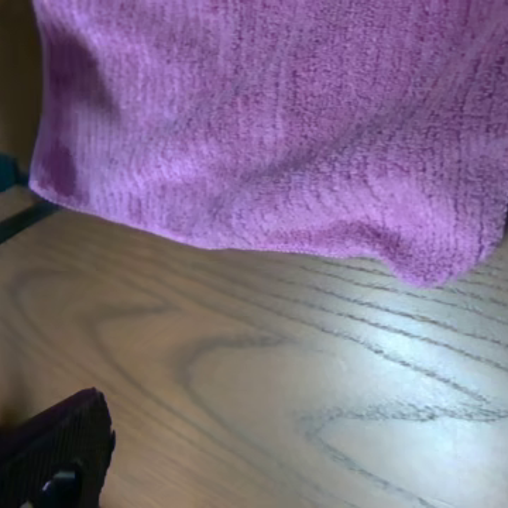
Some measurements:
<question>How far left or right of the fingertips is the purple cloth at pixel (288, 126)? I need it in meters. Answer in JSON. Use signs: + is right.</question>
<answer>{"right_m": -0.014}</answer>
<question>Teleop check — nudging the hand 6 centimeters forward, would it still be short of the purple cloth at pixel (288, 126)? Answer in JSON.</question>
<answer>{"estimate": true}</answer>
